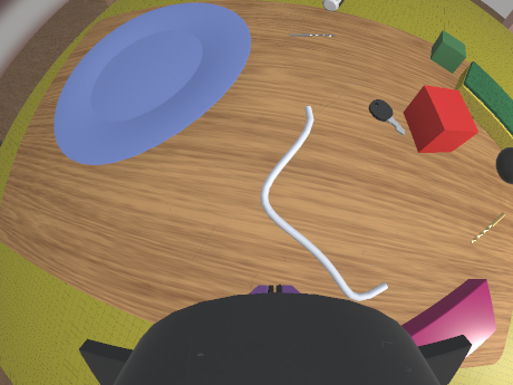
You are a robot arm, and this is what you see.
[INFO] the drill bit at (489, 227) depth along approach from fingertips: 8.8 centimetres
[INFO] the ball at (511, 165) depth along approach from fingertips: 9.1 centimetres
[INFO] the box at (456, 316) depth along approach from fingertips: 3.2 centimetres
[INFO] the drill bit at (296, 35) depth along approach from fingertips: 19.5 centimetres
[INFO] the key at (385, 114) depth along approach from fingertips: 14.0 centimetres
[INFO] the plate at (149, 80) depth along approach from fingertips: 16.6 centimetres
